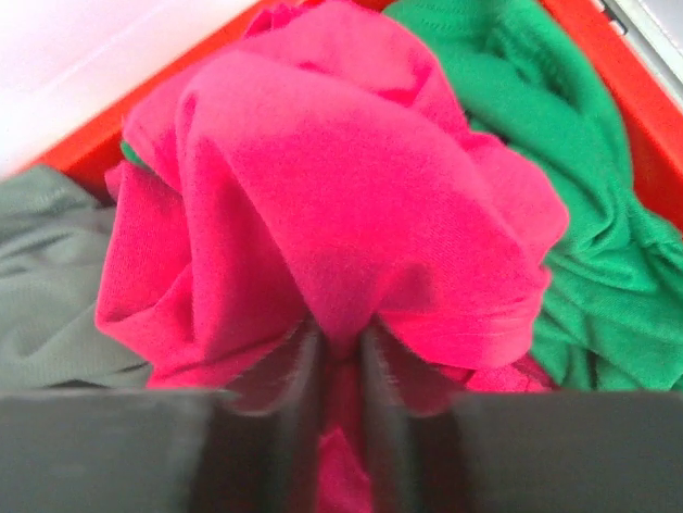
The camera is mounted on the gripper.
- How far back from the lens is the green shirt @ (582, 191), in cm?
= 15.0
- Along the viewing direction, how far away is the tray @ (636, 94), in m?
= 0.154
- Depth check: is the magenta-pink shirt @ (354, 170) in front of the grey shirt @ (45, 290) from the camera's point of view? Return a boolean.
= true
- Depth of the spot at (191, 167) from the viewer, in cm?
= 11.1
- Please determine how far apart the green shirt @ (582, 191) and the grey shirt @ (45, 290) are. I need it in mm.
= 189
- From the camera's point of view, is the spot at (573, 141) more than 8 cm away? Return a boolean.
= true
